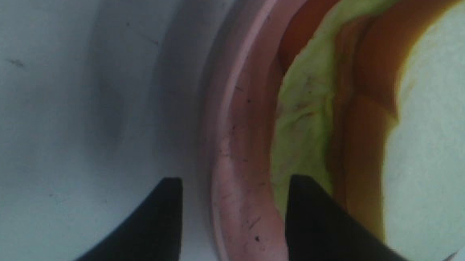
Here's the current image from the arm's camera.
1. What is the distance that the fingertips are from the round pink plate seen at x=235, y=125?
It measures 4.9 cm.
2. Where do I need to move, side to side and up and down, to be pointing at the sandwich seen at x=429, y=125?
Move 7.8 cm right and 0.6 cm up to align with the sandwich seen at x=429, y=125.
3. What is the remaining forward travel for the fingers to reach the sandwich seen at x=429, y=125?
Roughly 4.3 cm ahead of the tips.
